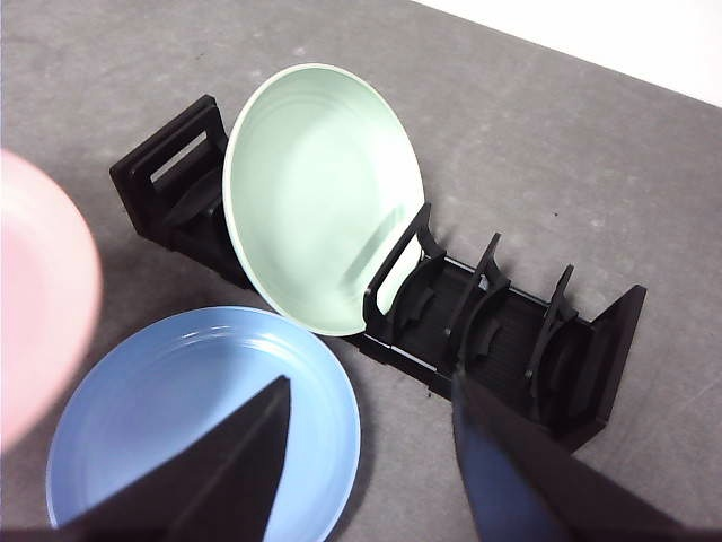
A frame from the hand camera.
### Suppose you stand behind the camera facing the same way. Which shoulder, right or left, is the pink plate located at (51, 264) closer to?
left

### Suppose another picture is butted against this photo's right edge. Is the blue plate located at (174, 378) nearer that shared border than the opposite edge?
no

